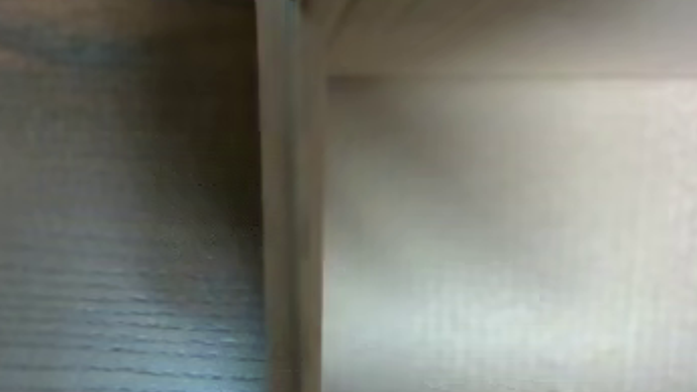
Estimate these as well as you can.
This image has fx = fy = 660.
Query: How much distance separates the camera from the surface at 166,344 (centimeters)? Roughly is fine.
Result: Close to 16 cm.
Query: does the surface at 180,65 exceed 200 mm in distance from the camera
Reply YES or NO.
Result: NO
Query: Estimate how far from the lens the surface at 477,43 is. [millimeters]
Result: Around 149 mm.
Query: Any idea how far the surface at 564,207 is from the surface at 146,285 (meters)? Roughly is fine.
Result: I'd say 0.11 m.
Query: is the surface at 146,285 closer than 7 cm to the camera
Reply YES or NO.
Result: NO
